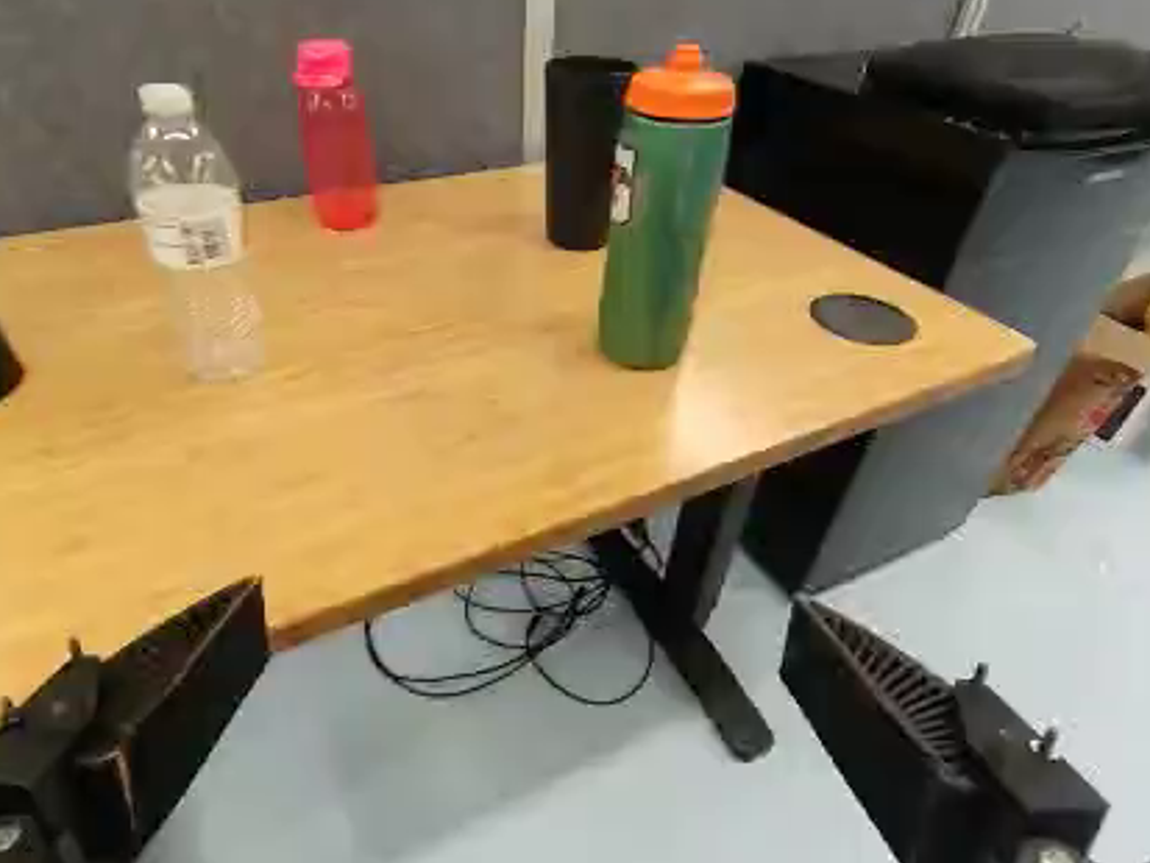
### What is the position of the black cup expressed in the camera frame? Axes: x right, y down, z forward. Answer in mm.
[61, -290, 634]

